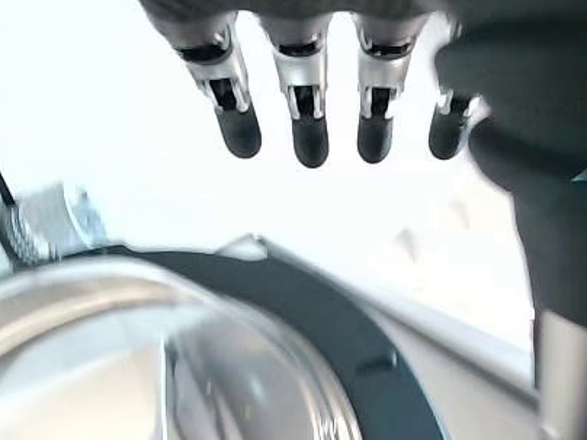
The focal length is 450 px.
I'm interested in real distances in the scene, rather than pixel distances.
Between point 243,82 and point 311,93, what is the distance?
0.081 feet

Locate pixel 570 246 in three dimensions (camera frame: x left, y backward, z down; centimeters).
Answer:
(-4.4, -7.1, 0.4)

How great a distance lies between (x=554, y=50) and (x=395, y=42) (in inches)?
3.27

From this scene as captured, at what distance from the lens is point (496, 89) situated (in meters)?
0.073

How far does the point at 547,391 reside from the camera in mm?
88

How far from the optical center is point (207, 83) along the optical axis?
136mm

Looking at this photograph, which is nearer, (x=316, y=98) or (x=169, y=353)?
(x=316, y=98)

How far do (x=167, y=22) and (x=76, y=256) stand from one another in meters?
0.255

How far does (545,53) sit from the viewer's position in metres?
0.064

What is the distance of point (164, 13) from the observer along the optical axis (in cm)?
9.5

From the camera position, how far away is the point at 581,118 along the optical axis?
0.065m

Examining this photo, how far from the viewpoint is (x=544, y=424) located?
94mm

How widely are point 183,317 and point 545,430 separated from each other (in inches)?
8.64

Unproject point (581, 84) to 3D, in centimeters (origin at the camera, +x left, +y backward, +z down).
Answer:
(-3.9, -6.3, -1.8)

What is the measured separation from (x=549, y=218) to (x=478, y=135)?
2.0 centimetres

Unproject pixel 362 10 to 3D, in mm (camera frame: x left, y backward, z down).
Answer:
(-13, -88, -37)

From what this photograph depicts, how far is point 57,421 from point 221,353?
107 mm

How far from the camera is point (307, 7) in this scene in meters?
0.089

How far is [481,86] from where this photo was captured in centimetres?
7.5
